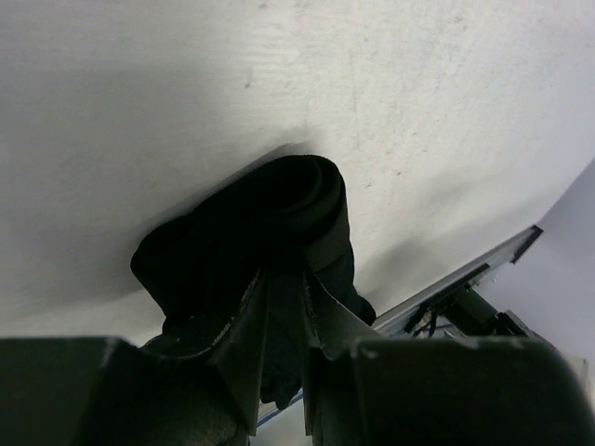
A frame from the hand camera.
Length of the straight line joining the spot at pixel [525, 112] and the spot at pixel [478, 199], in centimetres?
9.0 cm
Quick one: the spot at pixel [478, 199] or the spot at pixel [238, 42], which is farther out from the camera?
the spot at pixel [478, 199]
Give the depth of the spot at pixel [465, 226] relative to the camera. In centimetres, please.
36.6 cm
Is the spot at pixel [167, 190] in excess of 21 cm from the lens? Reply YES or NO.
NO
